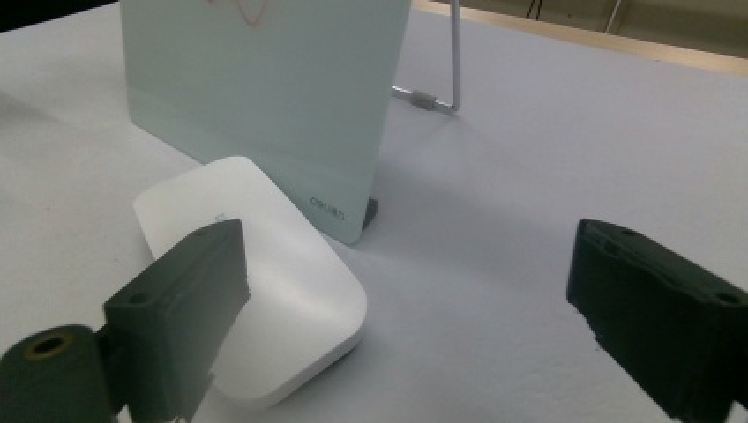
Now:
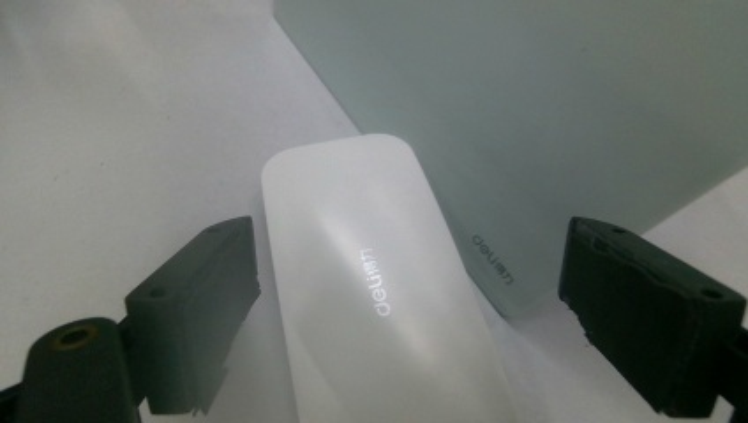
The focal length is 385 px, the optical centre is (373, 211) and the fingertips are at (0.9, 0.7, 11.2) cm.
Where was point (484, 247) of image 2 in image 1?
[319, 203]
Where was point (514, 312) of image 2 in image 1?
[355, 239]
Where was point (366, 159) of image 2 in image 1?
[214, 175]
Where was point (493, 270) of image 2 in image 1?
[330, 215]
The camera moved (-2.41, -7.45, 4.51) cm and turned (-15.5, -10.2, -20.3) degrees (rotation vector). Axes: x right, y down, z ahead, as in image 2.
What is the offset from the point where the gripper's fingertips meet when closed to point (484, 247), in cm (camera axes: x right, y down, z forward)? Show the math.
Match in image 1: (319, 203)
Lens distortion: small
Corrected for the turn = (319, 203) rotated by (15.5, 10.2, 20.3) degrees = (411, 91)
Parallax in y = 91 − 247 = -156 px
Pixels from centre = 91 − 211 = -120 px
Depth = (focal length × move down − pixels from centre × move ahead) ÷ parallax = (385 × (-7.45) − (-120) × 4.51) ÷ (-156) = (-2868.25 − (-541.2)) ÷ (-156) = -2327.05 ÷ (-156) = 14.9 cm
Right of the camera = (x − centre x) × depth ÷ focal length = (484 − 373) × 14.9 ÷ 385 = 4.3 cm
Down from the camera = (y − centre y) × depth ÷ focal length = (247 − 211) × 14.9 ÷ 385 = 1.4 cm
Offset = (right, down, depth) − fingertips = (4.3, 1.4, 14.9) − (0.9, 0.7, 11.2) = (3.4, 0.7, 3.7) cm
Would the fingertips close on that exact spot? no
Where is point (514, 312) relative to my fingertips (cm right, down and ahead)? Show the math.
Match in image 1: (355, 239)
Lens distortion: small
Corrected for the turn = (355, 239) rotated by (15.5, 10.2, 20.3) degrees = (433, 140)
Parallax in y = 140 − 312 = -172 px
Pixels from centre = 140 − 211 = -71 px
Depth = (focal length × move down − pixels from centre × move ahead) ÷ parallax = (385 × (-7.45) − (-71) × 4.51) ÷ (-172) = (-2868.25 − (-320.21)) ÷ (-172) = -2548.04 ÷ (-172) = 14.8 cm
Right of the camera = (x − centre x) × depth ÷ focal length = (514 − 373) × 14.8 ÷ 385 = 5.4 cm
Down from the camera = (y − centre y) × depth ÷ focal length = (312 − 211) × 14.8 ÷ 385 = 3.9 cm
Offset = (right, down, depth) − fingertips = (5.4, 3.9, 14.8) − (0.9, 0.7, 11.2) = (4.5, 3.2, 3.6) cm
Would the fingertips close on that exact spot? no
